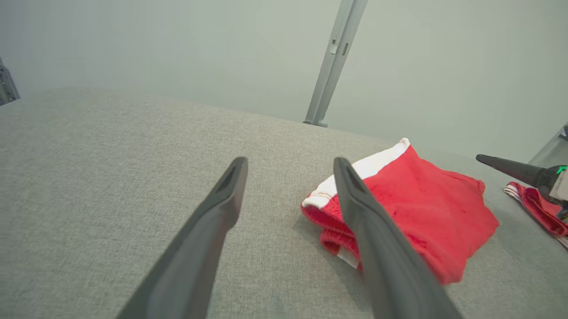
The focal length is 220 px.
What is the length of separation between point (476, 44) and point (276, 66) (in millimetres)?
622

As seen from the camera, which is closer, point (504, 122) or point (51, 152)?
point (51, 152)

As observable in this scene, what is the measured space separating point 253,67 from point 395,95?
0.48m

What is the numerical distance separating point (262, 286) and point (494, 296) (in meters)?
0.24

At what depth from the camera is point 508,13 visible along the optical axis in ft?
1.96

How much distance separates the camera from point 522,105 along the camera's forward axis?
765 millimetres

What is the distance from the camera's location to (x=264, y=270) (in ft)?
0.60

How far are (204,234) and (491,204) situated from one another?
0.46m

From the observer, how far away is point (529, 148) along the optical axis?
2.876 feet

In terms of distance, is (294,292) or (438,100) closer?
(294,292)

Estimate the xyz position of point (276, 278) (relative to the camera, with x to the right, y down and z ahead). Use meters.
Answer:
(-0.007, 0.106, 0.179)

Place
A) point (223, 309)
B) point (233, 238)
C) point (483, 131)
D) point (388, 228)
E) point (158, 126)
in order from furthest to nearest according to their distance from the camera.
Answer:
point (483, 131) → point (158, 126) → point (233, 238) → point (223, 309) → point (388, 228)

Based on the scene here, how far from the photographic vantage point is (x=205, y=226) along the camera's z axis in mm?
66

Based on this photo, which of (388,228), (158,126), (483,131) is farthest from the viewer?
(483,131)

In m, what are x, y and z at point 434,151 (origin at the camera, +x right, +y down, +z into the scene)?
(0.342, -0.001, 0.490)

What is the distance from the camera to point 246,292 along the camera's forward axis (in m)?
0.17

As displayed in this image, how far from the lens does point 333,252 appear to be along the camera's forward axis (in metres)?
0.21

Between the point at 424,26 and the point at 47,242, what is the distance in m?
0.87

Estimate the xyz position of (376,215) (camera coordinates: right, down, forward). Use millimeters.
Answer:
(32, 22, 75)

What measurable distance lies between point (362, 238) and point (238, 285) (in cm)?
13.5

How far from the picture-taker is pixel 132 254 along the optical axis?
6.59 inches

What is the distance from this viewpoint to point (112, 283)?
15.0cm
